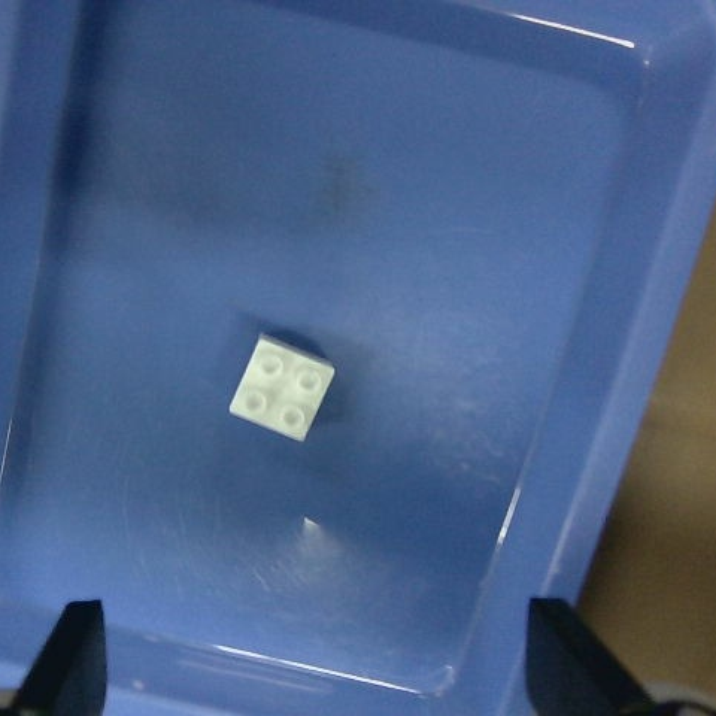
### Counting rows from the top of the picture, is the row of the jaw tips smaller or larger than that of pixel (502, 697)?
Smaller.

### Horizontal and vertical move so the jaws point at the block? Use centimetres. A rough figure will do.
1cm left, 4cm up.

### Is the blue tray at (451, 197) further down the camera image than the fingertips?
No.

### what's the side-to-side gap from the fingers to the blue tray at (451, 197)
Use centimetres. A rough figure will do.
6cm right.

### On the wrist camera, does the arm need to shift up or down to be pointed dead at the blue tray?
Up.

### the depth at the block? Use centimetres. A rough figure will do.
27cm.

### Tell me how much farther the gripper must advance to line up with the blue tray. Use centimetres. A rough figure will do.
13cm.

